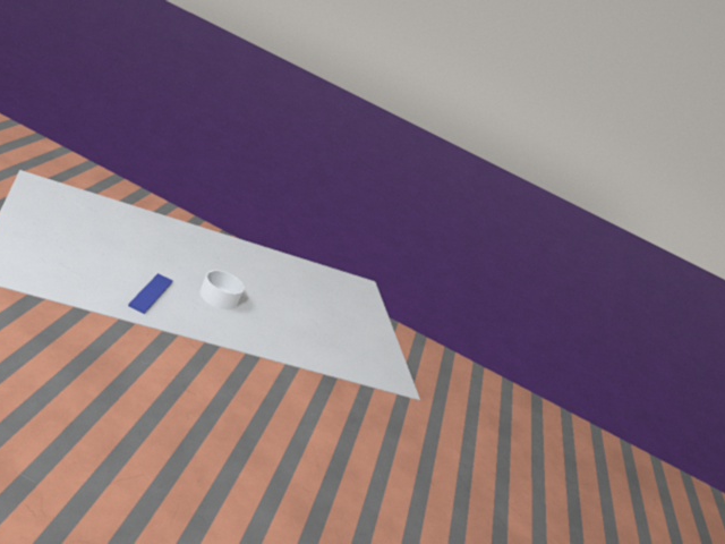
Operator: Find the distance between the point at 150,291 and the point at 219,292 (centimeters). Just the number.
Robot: 7.6
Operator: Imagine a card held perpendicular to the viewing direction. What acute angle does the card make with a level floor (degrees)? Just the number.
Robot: 66
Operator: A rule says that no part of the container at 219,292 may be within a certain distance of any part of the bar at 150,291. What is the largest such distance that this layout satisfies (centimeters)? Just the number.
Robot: 3.3
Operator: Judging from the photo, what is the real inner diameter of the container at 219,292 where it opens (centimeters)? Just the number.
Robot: 4.2
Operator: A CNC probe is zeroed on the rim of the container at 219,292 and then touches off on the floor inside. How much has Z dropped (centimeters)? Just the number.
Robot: 2.0
